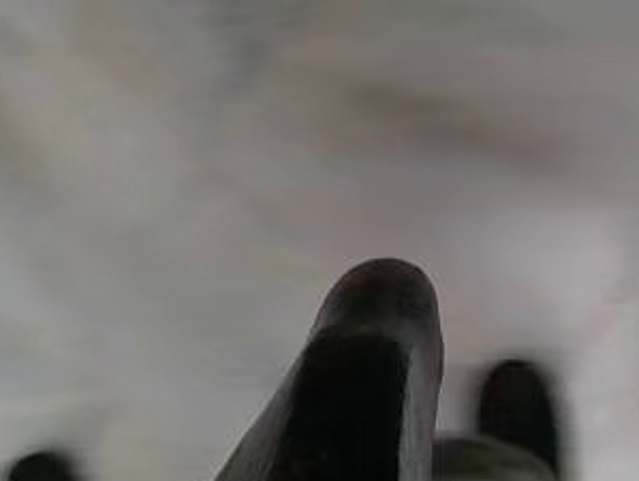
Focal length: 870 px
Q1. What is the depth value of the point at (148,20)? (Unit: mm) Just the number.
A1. 759

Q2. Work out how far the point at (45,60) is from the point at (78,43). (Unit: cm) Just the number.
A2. 3.1

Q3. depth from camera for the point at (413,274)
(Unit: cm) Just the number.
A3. 9.8

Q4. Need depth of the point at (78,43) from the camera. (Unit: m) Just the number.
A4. 0.773

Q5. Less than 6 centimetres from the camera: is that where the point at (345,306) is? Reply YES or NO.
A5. NO

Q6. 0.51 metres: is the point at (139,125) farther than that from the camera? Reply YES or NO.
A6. YES

